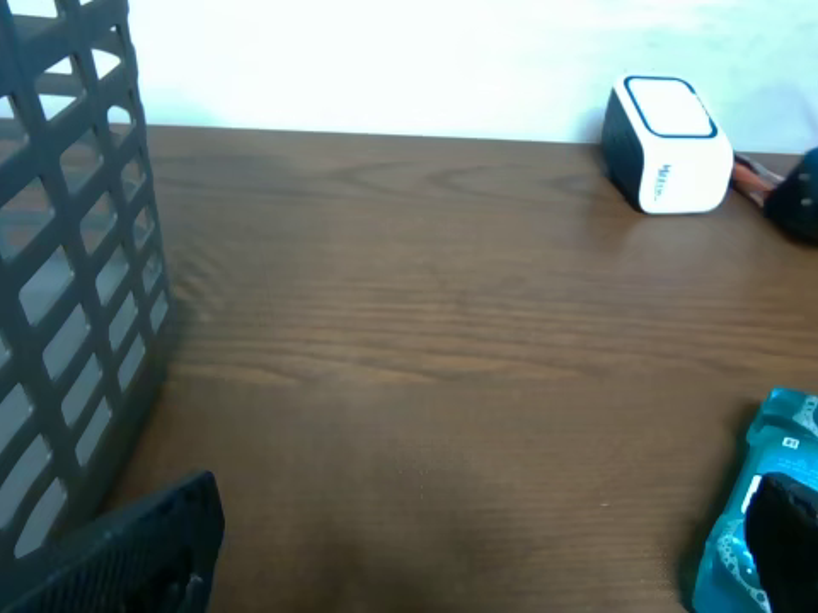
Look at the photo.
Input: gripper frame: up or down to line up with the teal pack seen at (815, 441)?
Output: Down
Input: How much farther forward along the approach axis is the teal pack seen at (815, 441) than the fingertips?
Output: 0.129 meters
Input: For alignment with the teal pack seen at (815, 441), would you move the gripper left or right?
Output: Right
